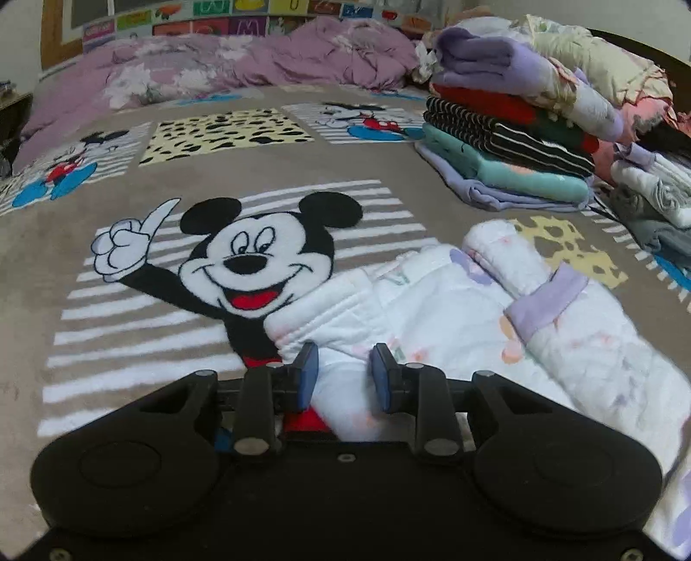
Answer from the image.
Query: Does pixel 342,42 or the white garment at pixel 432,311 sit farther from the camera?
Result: Pixel 342,42 is the more distant one.
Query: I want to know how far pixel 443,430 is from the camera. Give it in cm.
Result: Around 6.5 centimetres.
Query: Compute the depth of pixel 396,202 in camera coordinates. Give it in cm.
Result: 31.3 centimetres from the camera.
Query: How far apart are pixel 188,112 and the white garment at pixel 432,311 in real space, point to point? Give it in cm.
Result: The distance is about 76.1 centimetres.
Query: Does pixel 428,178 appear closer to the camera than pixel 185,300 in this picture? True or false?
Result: false
